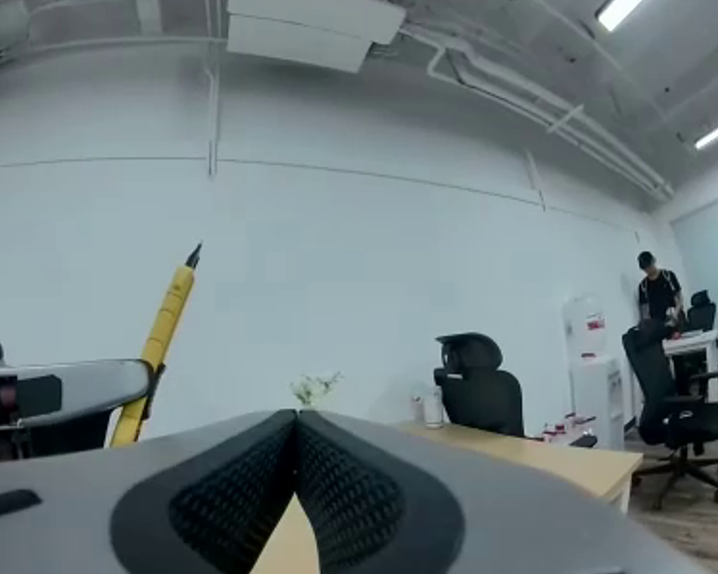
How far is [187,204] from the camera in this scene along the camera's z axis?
121.2 cm

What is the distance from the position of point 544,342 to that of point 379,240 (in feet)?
4.60

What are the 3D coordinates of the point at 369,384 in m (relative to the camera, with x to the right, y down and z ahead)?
(0.058, 0.465, 1.358)

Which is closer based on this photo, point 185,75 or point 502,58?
point 185,75

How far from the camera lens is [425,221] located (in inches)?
68.76

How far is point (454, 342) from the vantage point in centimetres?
119.8

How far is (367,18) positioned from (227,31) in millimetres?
923

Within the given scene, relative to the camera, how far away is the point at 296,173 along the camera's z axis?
4.882 ft

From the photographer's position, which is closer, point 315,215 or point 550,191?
point 315,215

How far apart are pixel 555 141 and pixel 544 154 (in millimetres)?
519

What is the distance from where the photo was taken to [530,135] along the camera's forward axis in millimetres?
2649

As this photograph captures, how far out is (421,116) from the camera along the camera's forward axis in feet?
6.69

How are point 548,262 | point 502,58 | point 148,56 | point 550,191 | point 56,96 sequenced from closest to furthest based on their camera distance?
point 56,96
point 148,56
point 502,58
point 548,262
point 550,191

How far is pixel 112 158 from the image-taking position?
1094 mm

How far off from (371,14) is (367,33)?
0.416 feet

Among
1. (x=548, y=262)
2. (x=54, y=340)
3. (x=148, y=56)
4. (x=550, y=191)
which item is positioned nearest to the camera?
(x=54, y=340)

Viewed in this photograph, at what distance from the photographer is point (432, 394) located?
4.135ft

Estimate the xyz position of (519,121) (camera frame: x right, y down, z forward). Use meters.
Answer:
(1.718, -1.658, 2.642)

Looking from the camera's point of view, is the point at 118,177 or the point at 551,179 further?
the point at 551,179

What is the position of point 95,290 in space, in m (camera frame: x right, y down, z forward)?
(-1.156, 0.032, 0.958)

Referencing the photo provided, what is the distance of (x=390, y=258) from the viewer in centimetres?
157.7

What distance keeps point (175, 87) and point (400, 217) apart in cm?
160.4

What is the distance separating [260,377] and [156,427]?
494 mm
